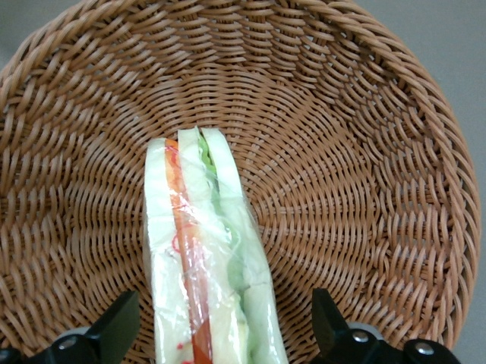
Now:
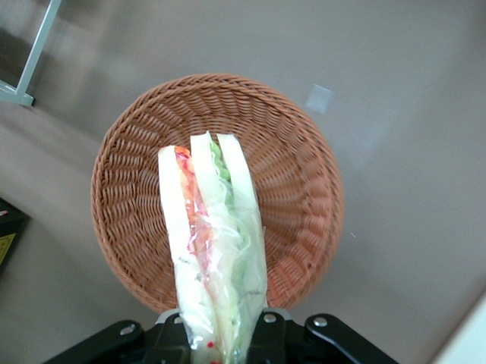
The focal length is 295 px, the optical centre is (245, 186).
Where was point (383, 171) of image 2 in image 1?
out of view
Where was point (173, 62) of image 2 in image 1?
out of view
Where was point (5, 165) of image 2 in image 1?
out of view
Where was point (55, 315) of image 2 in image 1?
out of view
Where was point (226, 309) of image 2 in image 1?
moved
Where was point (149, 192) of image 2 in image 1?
[98, 181]
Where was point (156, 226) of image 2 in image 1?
[96, 248]
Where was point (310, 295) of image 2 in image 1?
out of view
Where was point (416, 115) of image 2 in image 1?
out of view
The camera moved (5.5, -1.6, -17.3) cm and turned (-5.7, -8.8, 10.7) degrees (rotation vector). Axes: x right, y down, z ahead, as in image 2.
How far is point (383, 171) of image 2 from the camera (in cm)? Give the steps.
Same point in image 1: out of view, so can't triangulate
Estimated depth ≈ 36.6 cm
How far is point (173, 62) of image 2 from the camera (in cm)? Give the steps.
Same point in image 1: out of view, so can't triangulate
Estimated depth ≈ 38.3 cm
